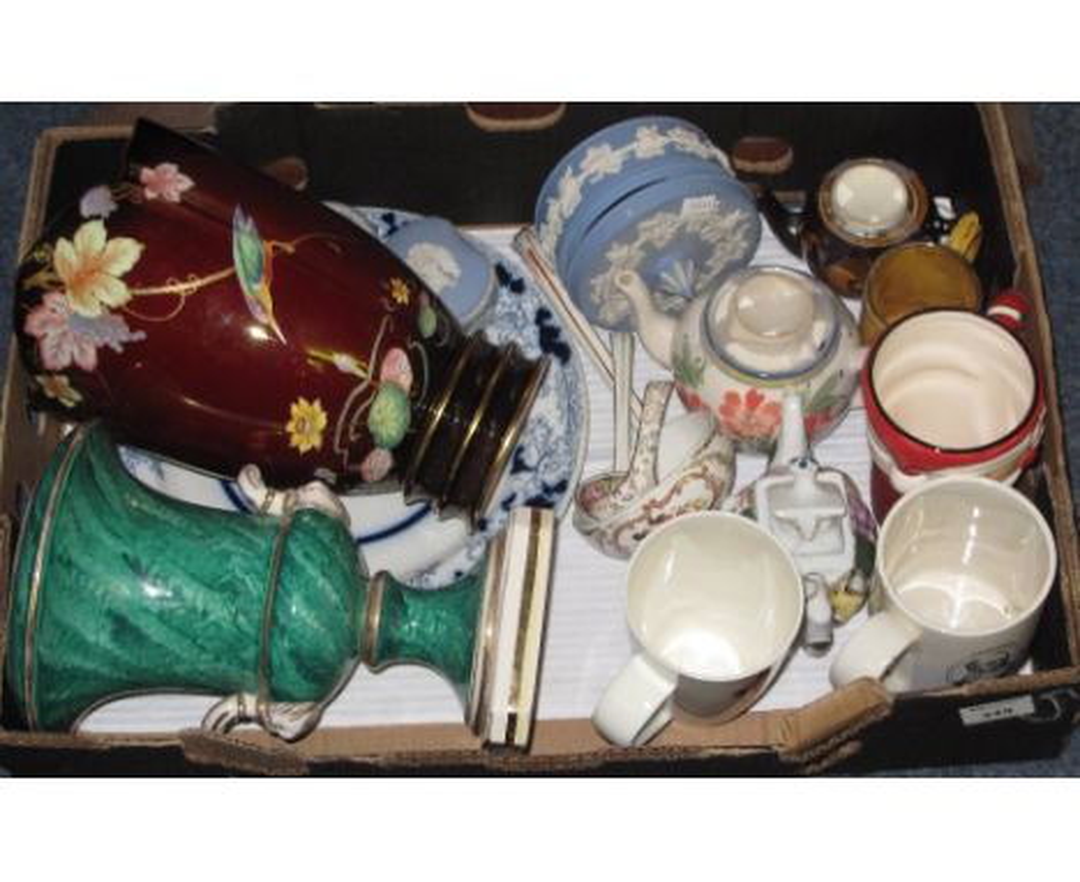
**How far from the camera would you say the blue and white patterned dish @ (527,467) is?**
1.181 m

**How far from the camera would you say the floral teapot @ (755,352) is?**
1.135 m

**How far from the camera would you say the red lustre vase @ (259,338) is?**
1.046 m

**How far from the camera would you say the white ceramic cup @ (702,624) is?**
1.156 m

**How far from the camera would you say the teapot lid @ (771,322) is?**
1.127 m

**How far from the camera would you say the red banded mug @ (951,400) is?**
1.171 m

